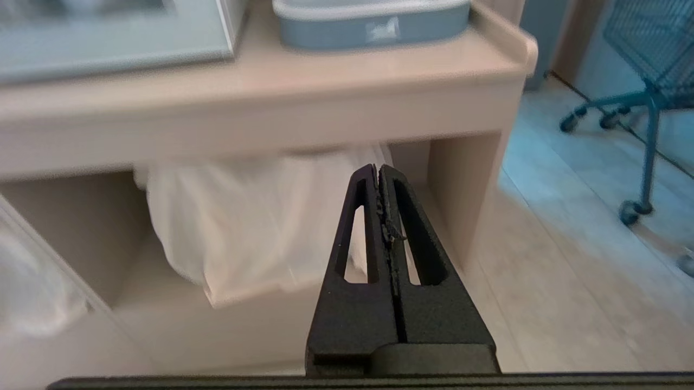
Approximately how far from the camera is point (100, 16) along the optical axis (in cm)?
48.5

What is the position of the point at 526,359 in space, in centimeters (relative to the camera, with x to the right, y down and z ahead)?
(53.7, 49.5, 103.6)

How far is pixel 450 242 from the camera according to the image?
861 millimetres

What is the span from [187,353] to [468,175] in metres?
0.858

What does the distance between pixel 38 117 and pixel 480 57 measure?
2.018ft

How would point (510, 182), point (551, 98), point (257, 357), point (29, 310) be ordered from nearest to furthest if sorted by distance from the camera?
1. point (29, 310)
2. point (257, 357)
3. point (510, 182)
4. point (551, 98)

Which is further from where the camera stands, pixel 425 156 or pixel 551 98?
pixel 551 98

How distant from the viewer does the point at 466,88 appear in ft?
1.618

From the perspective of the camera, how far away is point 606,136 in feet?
5.935

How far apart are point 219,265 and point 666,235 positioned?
163.1 cm

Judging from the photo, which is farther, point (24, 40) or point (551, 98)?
point (551, 98)

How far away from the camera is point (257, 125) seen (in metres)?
0.505

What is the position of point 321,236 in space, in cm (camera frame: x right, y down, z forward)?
(-5.8, 9.2, 76.8)

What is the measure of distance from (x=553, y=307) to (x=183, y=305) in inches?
44.13

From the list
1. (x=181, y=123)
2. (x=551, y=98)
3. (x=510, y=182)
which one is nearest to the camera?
(x=181, y=123)

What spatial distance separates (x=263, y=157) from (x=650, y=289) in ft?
4.507

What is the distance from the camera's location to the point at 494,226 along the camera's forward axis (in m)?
1.402

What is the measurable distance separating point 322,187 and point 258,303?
33.0cm

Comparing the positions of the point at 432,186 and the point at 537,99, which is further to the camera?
the point at 537,99

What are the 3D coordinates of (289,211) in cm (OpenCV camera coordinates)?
(-12.0, 3.5, 72.5)

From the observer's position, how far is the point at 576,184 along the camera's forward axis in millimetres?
1558

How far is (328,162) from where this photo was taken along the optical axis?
670mm

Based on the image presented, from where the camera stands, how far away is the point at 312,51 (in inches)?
22.20
